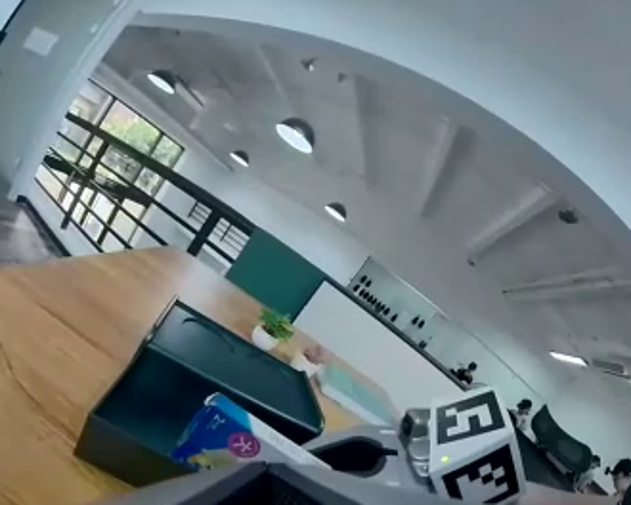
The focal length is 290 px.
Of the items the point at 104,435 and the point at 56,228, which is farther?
the point at 56,228

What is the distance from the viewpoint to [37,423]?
138mm

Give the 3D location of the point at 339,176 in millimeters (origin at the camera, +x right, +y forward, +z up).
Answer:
(503, 6112, 1561)

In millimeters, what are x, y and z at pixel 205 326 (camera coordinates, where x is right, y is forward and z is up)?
(-153, 373, -100)

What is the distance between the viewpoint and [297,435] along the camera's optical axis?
0.304 m

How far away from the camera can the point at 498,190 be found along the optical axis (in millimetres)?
3930

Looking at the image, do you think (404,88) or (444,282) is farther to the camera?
(444,282)

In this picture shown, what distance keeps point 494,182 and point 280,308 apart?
389.8cm

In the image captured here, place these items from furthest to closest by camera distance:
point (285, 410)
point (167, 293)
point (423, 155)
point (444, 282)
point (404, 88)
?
point (444, 282)
point (423, 155)
point (404, 88)
point (167, 293)
point (285, 410)

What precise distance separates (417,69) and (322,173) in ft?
15.530

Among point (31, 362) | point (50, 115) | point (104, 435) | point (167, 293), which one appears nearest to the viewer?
point (104, 435)

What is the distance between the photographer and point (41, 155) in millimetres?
1933

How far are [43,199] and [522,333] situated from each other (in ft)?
26.976

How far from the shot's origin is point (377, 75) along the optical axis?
1664 mm

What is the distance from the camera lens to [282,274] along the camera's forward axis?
133.9 centimetres

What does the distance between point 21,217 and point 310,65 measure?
3296 mm

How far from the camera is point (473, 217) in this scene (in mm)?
4938

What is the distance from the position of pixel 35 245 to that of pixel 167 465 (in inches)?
97.42

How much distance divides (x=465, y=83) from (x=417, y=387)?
150.5cm

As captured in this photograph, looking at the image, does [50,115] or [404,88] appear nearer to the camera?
[404,88]

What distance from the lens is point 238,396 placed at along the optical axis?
0.283 m

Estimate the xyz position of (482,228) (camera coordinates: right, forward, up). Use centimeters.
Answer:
(294.3, 498.6, 50.2)

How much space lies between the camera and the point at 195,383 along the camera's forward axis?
0.872 feet
